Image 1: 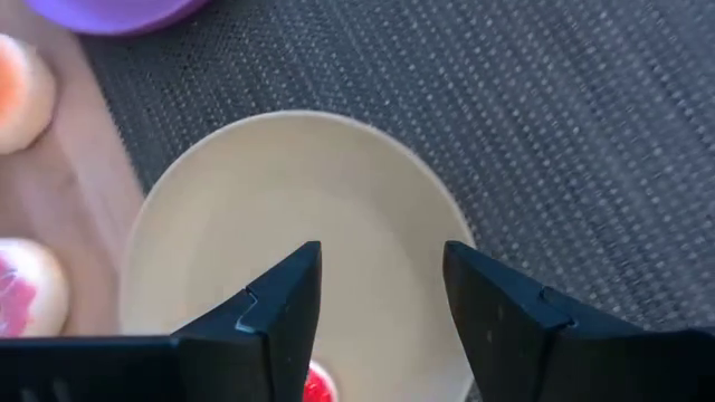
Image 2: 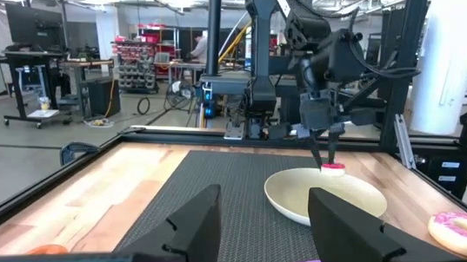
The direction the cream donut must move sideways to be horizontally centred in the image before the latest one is right.
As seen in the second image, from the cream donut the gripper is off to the left.
